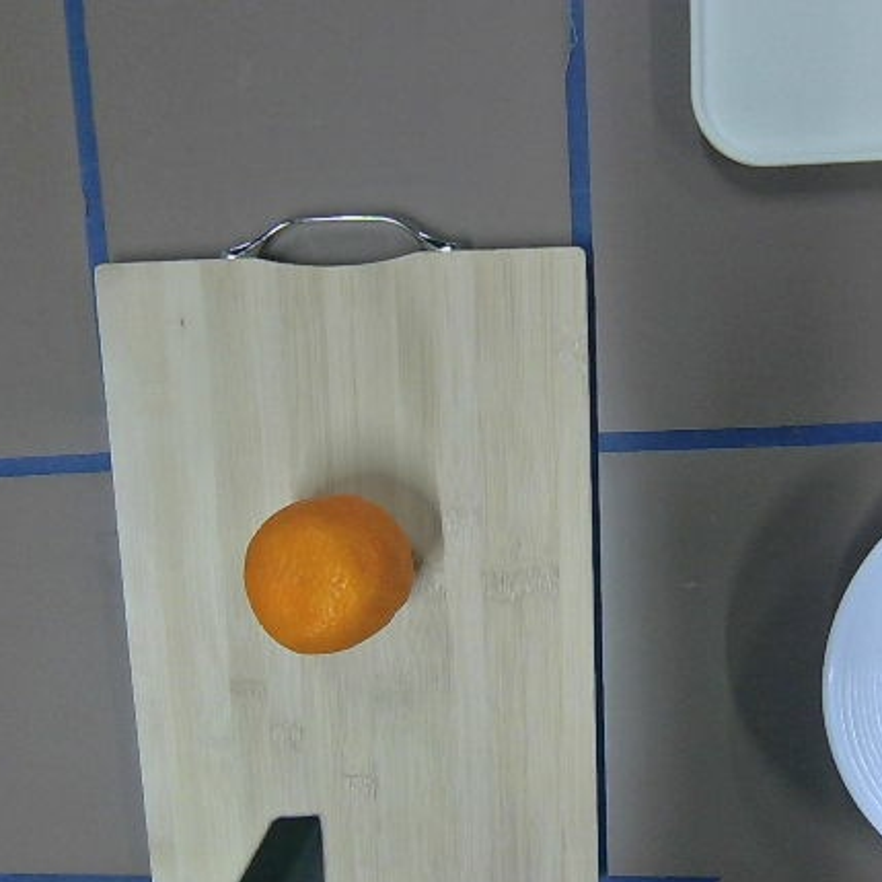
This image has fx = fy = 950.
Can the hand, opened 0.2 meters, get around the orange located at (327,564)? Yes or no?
Yes
